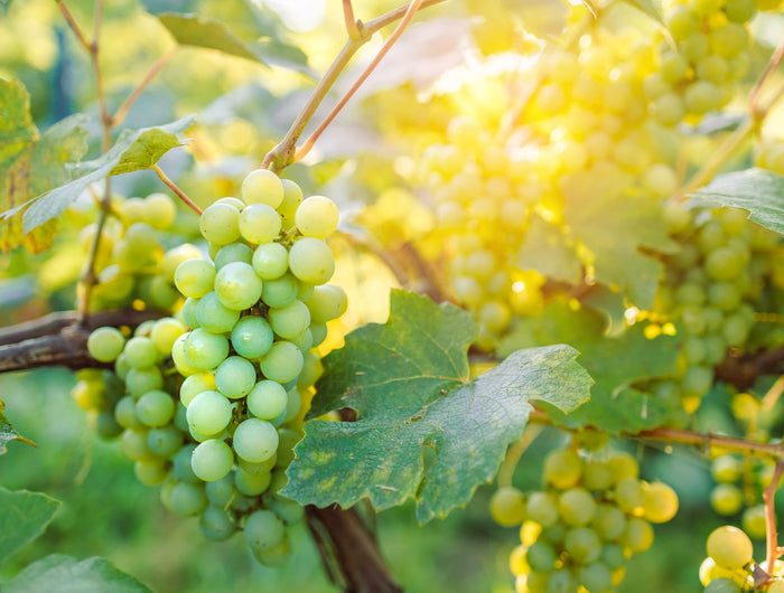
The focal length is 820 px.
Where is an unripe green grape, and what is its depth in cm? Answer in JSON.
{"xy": [238, 285], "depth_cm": 23.9}
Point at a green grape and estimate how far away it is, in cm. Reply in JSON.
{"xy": [289, 203], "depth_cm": 26.7}
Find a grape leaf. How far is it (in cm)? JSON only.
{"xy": [421, 412], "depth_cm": 27.8}
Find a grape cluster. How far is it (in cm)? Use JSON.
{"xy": [230, 365], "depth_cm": 24.6}
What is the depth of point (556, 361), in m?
0.261
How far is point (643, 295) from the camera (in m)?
0.329
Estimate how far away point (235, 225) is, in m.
0.254
